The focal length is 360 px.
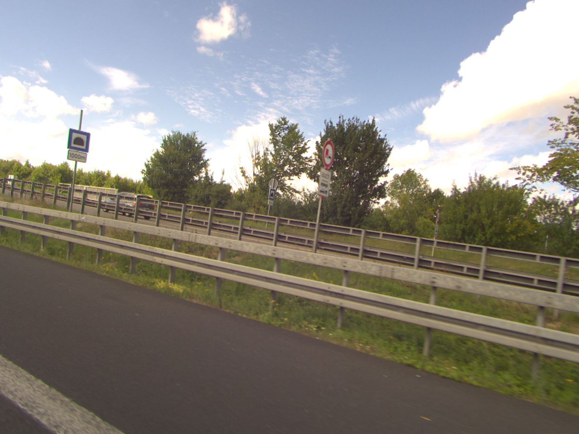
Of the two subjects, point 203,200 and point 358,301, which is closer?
point 358,301

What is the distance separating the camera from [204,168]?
3474 centimetres

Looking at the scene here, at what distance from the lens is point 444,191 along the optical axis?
2056 inches

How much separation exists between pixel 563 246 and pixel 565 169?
438cm

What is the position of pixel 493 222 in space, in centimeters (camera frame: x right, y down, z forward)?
(1307, 39, 2378)

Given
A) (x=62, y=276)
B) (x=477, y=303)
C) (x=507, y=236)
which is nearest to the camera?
(x=62, y=276)

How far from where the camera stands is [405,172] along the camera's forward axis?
5571 centimetres

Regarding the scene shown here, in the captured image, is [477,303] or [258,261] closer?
[477,303]

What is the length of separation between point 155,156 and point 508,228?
3271 cm

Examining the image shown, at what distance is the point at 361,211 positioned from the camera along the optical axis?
2700cm

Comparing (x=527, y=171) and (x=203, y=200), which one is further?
(x=203, y=200)

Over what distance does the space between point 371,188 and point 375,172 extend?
4.38 feet

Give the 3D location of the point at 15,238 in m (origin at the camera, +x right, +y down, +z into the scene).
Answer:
(-9.40, 0.69, 11.74)

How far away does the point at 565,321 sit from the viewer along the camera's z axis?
7014 millimetres

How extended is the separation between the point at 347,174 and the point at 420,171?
34007mm

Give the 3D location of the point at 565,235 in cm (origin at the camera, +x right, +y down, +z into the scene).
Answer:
(1499, 97, 2035)

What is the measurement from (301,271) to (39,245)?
27.2 ft

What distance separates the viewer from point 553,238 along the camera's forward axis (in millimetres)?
21539

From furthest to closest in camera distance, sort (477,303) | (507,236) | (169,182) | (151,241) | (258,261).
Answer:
(169,182), (507,236), (151,241), (258,261), (477,303)

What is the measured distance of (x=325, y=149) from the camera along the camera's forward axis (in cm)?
966

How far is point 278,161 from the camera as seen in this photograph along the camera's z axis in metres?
29.4

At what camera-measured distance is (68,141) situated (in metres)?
14.7

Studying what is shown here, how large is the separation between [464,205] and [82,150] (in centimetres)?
2145
